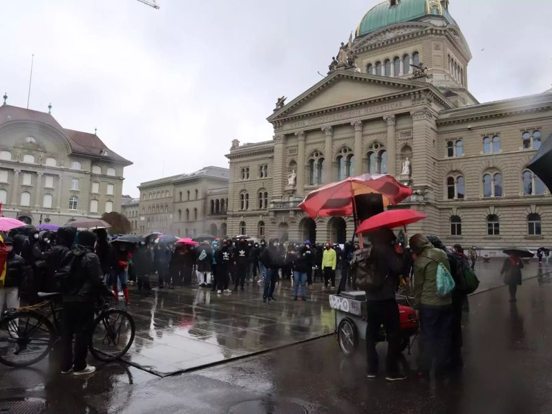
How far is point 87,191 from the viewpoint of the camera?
188ft

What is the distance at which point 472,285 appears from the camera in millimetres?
6720

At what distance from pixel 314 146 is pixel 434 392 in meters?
43.8

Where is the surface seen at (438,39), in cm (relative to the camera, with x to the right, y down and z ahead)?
(2054, -2123, 5190)

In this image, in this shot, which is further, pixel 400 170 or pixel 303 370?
pixel 400 170

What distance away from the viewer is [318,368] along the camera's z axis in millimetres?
6596

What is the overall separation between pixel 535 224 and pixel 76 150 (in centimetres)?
5518

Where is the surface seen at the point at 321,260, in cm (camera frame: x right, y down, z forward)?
(237, 276, 2134)

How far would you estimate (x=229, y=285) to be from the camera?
19252 mm

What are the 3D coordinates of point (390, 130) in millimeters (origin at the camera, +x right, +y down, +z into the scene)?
(11688, -7739, 41867)

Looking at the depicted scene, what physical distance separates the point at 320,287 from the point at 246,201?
40.3 meters

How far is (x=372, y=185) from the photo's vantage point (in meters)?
8.72

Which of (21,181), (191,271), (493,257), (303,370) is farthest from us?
(21,181)

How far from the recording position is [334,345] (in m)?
8.06

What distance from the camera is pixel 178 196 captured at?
251 ft

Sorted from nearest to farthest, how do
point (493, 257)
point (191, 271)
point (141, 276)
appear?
point (141, 276) < point (191, 271) < point (493, 257)

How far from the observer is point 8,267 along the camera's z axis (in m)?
7.73

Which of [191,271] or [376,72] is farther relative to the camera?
[376,72]

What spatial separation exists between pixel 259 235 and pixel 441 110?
2723cm

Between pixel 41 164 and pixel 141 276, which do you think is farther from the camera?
pixel 41 164

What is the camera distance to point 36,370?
6.28 meters

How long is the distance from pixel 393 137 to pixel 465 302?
32520mm

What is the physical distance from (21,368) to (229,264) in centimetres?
1029
